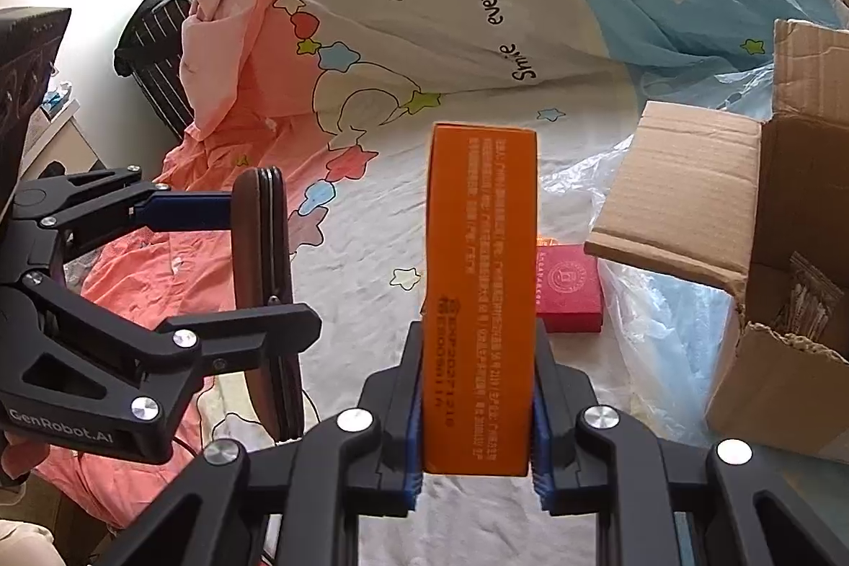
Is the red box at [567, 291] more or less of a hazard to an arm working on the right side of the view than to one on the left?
more
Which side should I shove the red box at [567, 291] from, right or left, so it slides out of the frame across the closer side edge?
left
